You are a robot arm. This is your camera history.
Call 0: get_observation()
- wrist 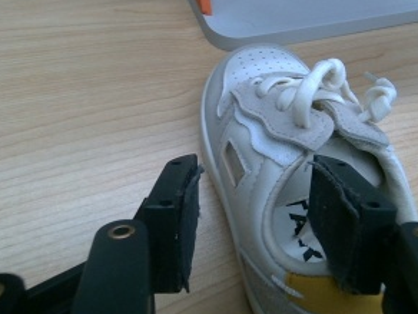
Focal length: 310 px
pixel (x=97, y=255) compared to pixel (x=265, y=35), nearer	pixel (x=97, y=255)
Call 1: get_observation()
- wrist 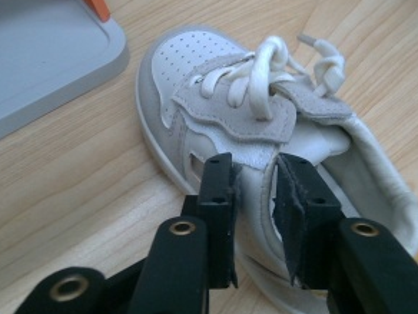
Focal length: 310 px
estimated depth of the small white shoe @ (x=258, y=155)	9.1 centimetres
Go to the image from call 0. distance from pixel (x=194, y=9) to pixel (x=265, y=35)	6.4 centimetres
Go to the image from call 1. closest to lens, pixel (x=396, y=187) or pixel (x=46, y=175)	pixel (x=396, y=187)
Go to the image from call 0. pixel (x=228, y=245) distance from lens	15.5 centimetres
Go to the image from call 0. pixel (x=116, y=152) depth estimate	18.1 centimetres
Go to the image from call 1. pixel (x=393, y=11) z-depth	23.2 centimetres
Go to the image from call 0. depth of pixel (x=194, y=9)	24.8 centimetres
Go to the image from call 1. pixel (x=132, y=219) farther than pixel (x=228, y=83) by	3.8 centimetres
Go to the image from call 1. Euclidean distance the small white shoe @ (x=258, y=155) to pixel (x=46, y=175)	12.3 centimetres
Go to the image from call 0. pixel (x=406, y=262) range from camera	6.1 centimetres
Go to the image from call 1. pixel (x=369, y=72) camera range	20.4 centimetres
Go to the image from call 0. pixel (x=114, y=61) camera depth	21.9 centimetres
